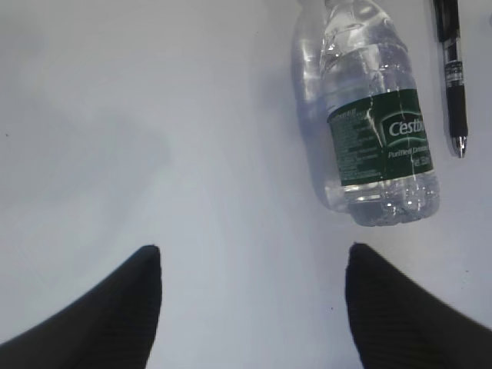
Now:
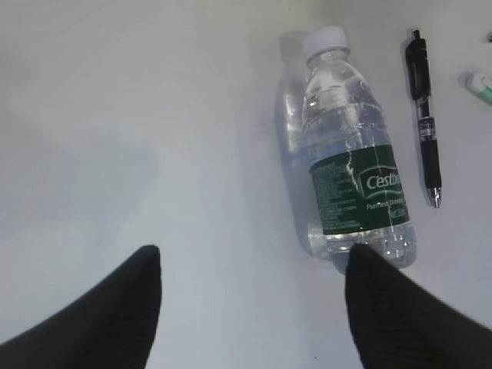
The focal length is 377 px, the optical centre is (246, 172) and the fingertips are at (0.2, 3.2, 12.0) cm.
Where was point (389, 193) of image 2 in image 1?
[412, 140]
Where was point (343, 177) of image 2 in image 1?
[363, 124]
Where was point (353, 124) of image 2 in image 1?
[375, 67]
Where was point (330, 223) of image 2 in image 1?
[348, 173]
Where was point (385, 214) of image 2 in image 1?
[408, 163]
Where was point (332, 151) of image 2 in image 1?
[352, 98]
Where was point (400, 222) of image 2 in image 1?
[423, 171]
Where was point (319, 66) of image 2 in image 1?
[339, 5]
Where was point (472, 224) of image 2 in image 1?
out of view
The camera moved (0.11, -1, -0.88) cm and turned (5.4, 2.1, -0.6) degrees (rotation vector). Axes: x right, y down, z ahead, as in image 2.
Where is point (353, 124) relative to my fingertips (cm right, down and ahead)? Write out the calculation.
Match in image 1: (375, 67)
Lens distortion: small
Corrected for the turn = (375, 67) rotated by (-5.4, -2.1, 0.6) degrees = (358, 107)
Shift in y = 107 - 124 = -17 px
Pixels from centre = 107 - 172 = -65 px
Depth = (focal length * move down - pixels from centre * move ahead) / shift = (377 * (-1) - (-65) * (-0.88)) / (-17) = (-377 - 57.2) / (-17) = -434.2 / (-17) = 25.5 cm
Right of the camera = (x - centre x) * depth / focal length = (353 - 246) * 25.5 / 377 = 7.2 cm
Down from the camera = (y - centre y) * depth / focal length = (124 - 172) * 25.5 / 377 = -3.2 cm
From the fingertips = (right, down, depth) - fingertips = (7.2, -3.2, 25.5) - (0.2, 3.2, 12.0) = (7.0, -6.4, 13.5) cm
Between the fingers? no
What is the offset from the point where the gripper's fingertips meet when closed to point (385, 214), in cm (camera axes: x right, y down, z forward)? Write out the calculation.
Match in image 1: (408, 163)
Lens distortion: small
Corrected for the turn = (408, 163) rotated by (-5.4, -2.1, 0.6) degrees = (392, 200)
Shift in y = 200 - 214 = -14 px
Pixels from centre = 200 - 172 = 28 px
Depth = (focal length * move down - pixels from centre * move ahead) / shift = (377 * (-1) - 28 * (-0.88)) / (-14) = (-377 - (-24.64)) / (-14) = -352.36 / (-14) = 25.2 cm
Right of the camera = (x - centre x) * depth / focal length = (385 - 246) * 25.2 / 377 = 9.3 cm
Down from the camera = (y - centre y) * depth / focal length = (214 - 172) * 25.2 / 377 = 2.8 cm
From the fingertips = (right, down, depth) - fingertips = (9.3, 2.8, 25.2) - (0.2, 3.2, 12.0) = (9.1, -0.4, 13.2) cm
Between the fingers? no
